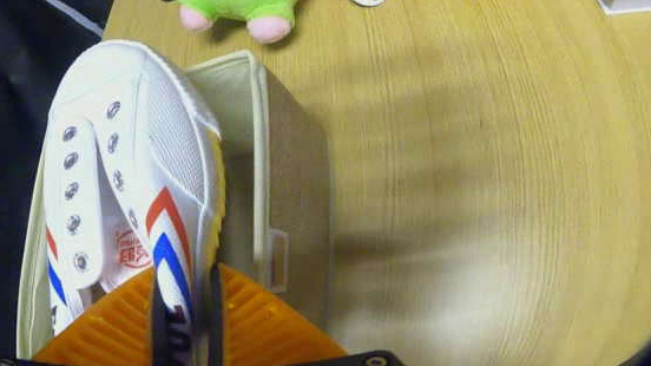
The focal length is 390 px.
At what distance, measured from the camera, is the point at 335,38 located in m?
0.41

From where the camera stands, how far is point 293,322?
4.43 inches

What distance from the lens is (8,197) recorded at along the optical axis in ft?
2.15

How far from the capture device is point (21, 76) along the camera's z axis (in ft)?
2.17

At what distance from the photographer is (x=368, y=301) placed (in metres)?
0.35

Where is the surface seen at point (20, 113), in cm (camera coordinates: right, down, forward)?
(-69.1, -15.9, 67.3)

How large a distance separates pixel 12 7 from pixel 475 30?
3.114 ft

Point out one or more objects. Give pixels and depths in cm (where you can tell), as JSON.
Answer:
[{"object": "beige fabric storage box", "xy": [290, 170], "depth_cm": 24.5}, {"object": "light wooden counter", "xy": [520, 176]}]

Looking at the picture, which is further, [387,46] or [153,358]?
[387,46]

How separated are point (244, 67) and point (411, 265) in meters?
0.24

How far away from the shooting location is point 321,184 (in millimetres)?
336

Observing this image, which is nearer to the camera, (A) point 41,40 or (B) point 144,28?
(B) point 144,28

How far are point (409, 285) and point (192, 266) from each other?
257 mm

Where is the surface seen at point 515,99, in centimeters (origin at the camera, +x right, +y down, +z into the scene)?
(19.5, -7.7, 34.4)

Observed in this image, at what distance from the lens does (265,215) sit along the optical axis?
19.9cm

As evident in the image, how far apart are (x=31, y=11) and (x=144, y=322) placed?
3.219 ft

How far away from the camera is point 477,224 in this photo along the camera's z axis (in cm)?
33.3
